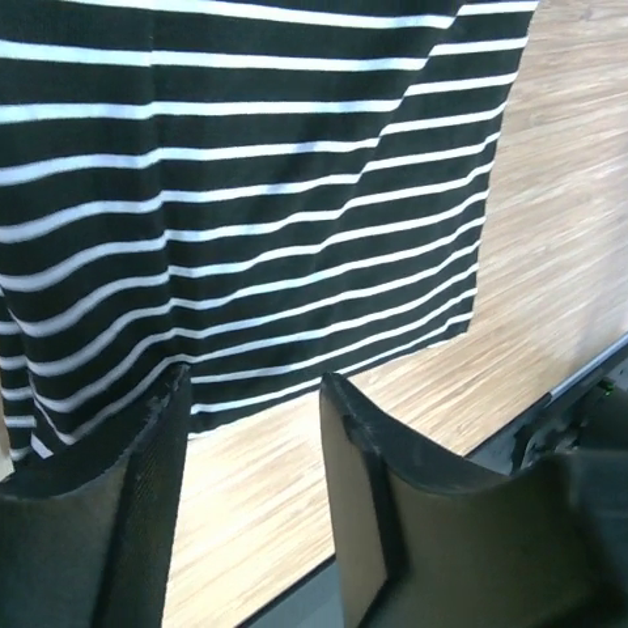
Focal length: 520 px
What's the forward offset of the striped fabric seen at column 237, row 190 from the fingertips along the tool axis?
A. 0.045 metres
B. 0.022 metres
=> B
